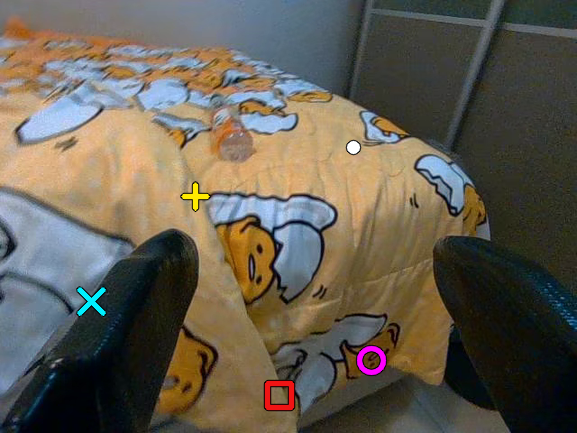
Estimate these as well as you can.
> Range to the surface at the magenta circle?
That's 0.659 m.
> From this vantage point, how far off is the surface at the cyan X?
About 0.065 m from the camera.
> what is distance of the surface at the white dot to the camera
Roughly 0.633 m from the viewpoint.
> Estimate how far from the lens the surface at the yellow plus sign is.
Looks like 0.403 m.
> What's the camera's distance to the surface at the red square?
0.418 m from the camera.
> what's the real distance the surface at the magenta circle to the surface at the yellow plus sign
Best guess: 0.461 m.
